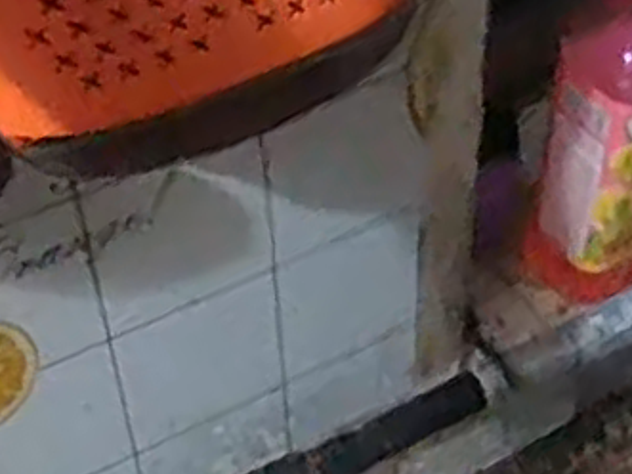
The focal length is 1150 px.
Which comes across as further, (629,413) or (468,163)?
(629,413)

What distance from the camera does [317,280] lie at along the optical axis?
0.61m

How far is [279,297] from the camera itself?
60.3 centimetres

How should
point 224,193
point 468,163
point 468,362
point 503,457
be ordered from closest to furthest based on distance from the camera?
point 224,193, point 468,163, point 468,362, point 503,457

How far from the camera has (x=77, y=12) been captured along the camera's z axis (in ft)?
1.18

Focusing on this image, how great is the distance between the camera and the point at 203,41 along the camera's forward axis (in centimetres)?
39.3

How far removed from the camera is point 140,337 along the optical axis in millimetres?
569

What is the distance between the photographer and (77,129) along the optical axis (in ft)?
1.26

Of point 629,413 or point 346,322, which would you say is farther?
point 629,413

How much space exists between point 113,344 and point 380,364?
0.19 m

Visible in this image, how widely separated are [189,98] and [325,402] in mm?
315

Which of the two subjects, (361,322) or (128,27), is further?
(361,322)

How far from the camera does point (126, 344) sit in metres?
0.57

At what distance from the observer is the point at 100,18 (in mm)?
364

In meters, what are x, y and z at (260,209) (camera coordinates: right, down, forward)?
(-0.027, -0.013, 0.557)

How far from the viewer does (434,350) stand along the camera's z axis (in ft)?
2.35

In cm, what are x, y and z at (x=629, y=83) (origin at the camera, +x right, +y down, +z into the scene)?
(17.5, -8.6, 64.5)

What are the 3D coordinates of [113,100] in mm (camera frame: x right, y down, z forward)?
(-68, -46, 386)

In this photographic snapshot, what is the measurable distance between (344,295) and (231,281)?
82mm

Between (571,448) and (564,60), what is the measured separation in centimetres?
29.4

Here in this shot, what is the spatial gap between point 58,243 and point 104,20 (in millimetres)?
161

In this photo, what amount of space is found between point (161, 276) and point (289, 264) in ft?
0.24

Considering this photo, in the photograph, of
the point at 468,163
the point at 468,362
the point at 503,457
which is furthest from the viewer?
the point at 503,457
